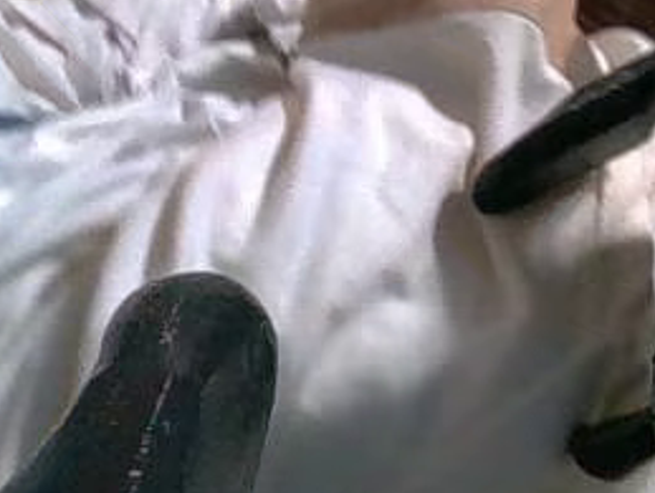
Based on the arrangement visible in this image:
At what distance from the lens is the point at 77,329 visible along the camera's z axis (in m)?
0.250

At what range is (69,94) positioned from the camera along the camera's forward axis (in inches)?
17.21

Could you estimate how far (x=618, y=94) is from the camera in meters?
0.252

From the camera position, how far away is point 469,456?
0.911ft

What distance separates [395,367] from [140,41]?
244 millimetres

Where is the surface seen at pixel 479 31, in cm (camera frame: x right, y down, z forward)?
(4.7, -6.6, 31.4)

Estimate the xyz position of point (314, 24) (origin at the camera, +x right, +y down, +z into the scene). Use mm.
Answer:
(-4, -79, 364)

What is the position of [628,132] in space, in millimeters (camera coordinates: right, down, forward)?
(76, -29, 256)

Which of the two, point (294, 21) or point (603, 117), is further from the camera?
point (294, 21)

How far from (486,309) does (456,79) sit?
7.4 centimetres

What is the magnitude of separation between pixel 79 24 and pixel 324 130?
0.700 feet

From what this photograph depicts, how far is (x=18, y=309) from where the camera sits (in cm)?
26.2

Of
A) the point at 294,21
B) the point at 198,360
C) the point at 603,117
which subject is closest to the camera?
the point at 198,360

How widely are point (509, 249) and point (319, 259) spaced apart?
5.7cm

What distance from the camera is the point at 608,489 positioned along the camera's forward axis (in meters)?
0.304

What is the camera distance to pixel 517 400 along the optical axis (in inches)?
11.10

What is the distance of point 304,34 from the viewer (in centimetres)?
36.9

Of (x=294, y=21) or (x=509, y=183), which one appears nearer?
(x=509, y=183)

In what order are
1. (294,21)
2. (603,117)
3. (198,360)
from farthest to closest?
(294,21)
(603,117)
(198,360)

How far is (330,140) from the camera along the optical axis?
28.4 centimetres

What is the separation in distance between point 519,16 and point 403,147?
0.063m

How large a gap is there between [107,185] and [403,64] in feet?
0.333
